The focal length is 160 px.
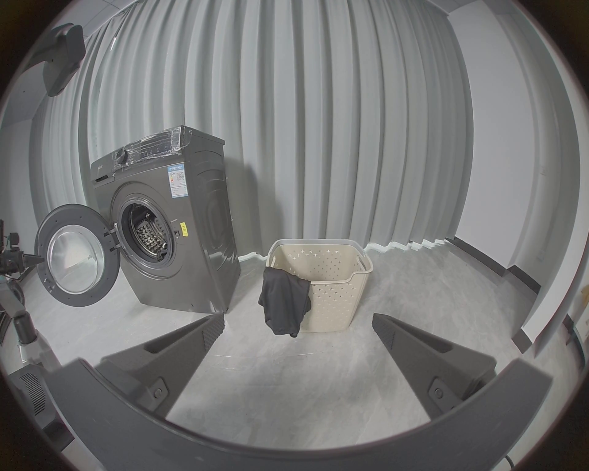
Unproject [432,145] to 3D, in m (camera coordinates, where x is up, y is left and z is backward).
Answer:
(0.732, -1.124, -0.952)

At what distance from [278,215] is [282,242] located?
495 millimetres

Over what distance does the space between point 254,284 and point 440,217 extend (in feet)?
5.797

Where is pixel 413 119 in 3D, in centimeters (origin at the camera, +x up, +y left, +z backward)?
(89.1, -91.0, -88.8)

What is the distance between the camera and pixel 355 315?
0.729 meters

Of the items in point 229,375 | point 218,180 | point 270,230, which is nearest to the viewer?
point 229,375

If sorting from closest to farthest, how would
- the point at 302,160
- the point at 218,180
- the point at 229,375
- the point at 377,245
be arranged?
the point at 229,375
the point at 218,180
the point at 302,160
the point at 377,245

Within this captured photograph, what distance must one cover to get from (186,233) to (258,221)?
61.1 cm

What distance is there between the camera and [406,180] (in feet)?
3.615

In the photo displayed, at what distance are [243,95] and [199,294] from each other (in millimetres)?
1196

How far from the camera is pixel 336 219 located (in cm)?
119.2

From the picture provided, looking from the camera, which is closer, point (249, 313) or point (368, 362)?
point (368, 362)

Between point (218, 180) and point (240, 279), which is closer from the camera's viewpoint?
point (218, 180)

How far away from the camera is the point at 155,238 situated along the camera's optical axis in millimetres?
686

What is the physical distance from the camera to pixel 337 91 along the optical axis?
31.79 inches

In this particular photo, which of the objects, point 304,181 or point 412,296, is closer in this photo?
point 412,296

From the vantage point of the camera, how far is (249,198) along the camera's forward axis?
3.567 ft

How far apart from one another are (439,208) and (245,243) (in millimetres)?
1779

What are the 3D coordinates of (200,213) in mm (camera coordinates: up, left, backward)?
(79, 359, -547)

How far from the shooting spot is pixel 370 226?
1247 millimetres

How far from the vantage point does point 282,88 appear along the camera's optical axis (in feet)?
2.579

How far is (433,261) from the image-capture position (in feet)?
3.675

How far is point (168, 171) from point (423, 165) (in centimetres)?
161.5
